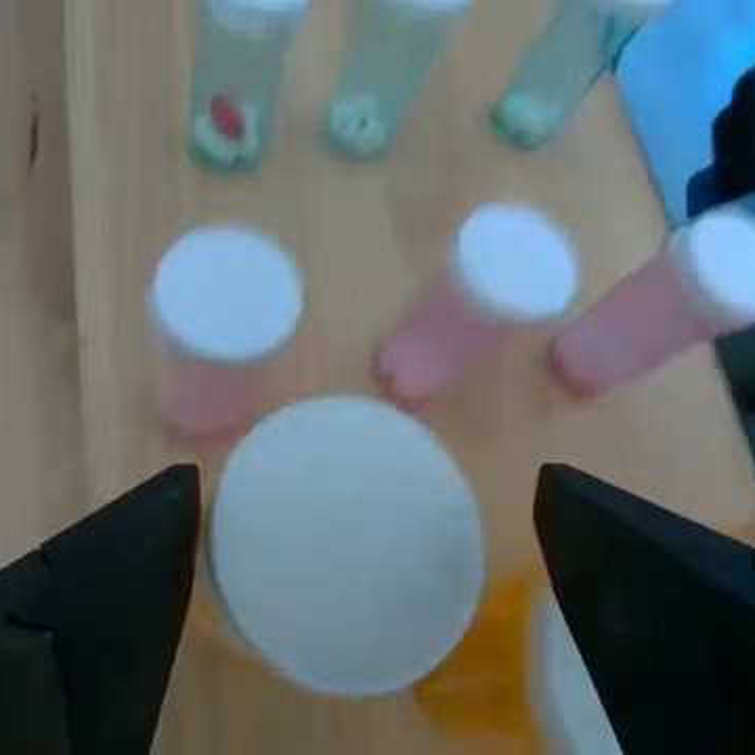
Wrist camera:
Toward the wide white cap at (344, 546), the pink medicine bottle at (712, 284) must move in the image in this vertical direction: down.
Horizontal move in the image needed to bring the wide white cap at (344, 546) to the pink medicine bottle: right.
